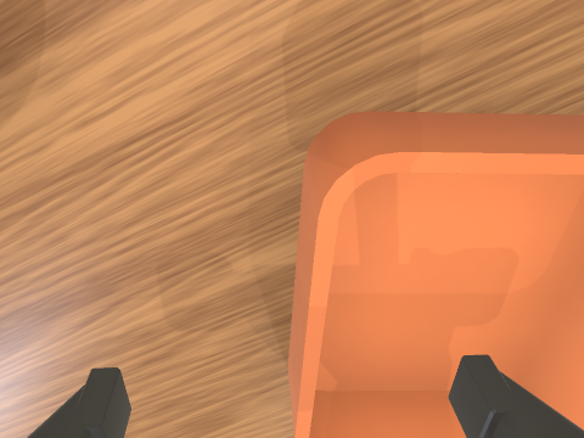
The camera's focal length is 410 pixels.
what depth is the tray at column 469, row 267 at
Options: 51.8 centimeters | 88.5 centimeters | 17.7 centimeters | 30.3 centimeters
17.7 centimeters

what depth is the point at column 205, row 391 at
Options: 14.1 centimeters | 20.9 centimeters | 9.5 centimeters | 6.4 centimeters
20.9 centimeters

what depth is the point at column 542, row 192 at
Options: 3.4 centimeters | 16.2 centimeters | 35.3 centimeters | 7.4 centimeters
16.2 centimeters

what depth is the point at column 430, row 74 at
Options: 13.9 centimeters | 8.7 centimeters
13.9 centimeters

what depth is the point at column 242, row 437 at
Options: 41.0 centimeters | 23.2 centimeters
23.2 centimeters

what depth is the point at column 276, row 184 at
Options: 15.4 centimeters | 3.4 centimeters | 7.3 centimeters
15.4 centimeters

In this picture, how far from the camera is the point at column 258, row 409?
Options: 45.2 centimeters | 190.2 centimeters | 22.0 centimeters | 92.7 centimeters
22.0 centimeters

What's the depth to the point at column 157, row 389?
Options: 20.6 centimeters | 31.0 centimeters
20.6 centimeters

